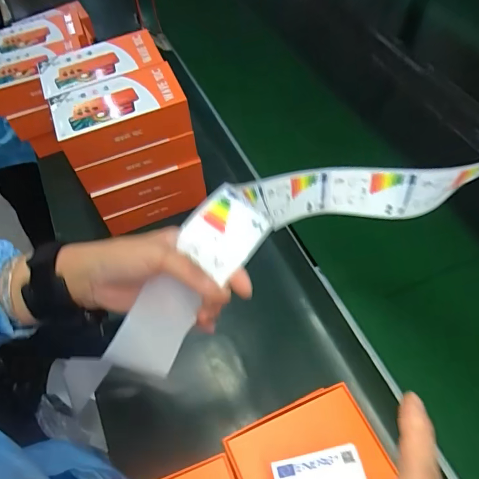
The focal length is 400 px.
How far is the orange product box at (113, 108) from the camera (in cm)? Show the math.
Edge pixels: (56, 137), (185, 94)
True span ≈ 20.0 cm
Span in pixels = sqrt((185 - 56)^2 + (137 - 94)^2) = 136 px
Depth = focal length * true span / span in pixels = 400 * 20.0 / 136 = 58.8 cm
